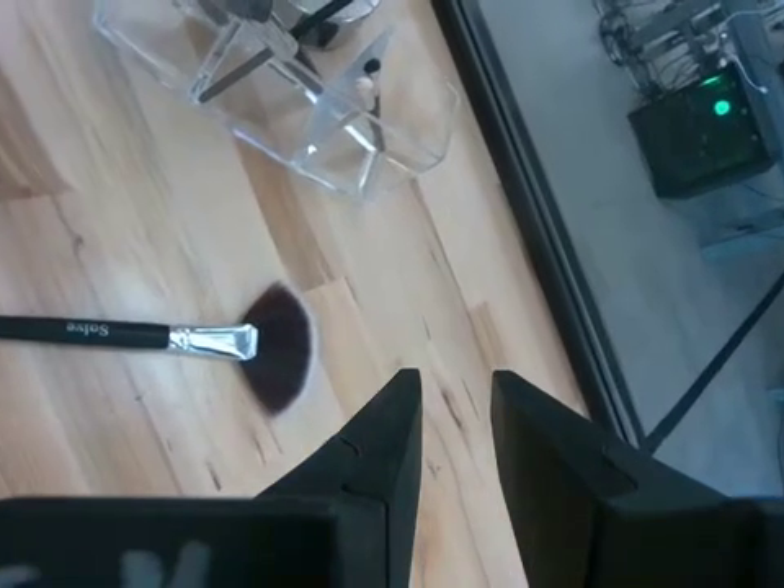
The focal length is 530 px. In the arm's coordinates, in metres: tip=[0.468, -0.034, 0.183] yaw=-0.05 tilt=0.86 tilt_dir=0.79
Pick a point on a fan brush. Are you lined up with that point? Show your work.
Fan brush: at (160, 340)
Where the gripper would land if lowered straight down: (183, 407)
Offset right in the picture ≈ -0.016 m
Offset up in the picture ≈ 0.031 m
Picture right, in the arm's axes = (cos(yaw), sin(yaw)) = (cos(-0.05), sin(-0.05)) = (0.999, -0.050)
Picture up, in the arm's axes = (-sin(yaw), cos(yaw)) = (0.050, 0.999)
Move = offset right × picture right + offset up × picture up = -0.016 × (0.999, -0.050) + 0.031 × (0.050, 0.999) = (-0.014, 0.032) m
New position = tip + move = (0.468, -0.034) + (-0.014, 0.032) = (0.454, -0.002) m
Length of the move = √((-0.014)² + 0.032²) = 0.035 m
Lined up (within 0.02 m)? 0.035 ≥ 0.02, so no
